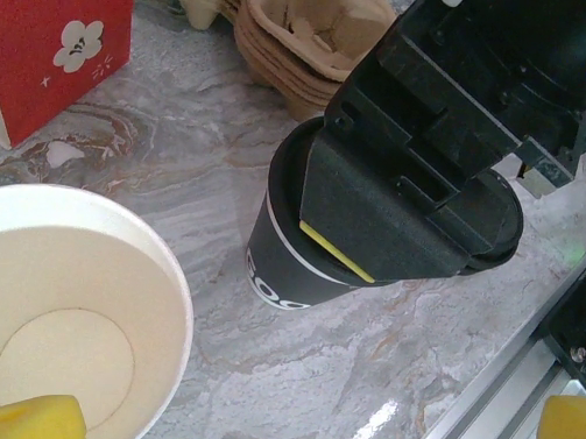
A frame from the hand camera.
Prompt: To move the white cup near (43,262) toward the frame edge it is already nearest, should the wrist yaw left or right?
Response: Right.

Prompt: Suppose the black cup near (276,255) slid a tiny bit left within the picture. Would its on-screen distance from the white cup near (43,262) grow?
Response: No.

